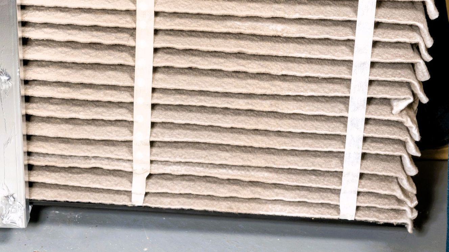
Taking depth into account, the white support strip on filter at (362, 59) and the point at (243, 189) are 23.7 cm apart.
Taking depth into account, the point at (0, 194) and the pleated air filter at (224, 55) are 33.7 cm apart.
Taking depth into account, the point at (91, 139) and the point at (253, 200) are 22.8 cm apart.
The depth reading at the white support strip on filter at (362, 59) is 109.7 cm.
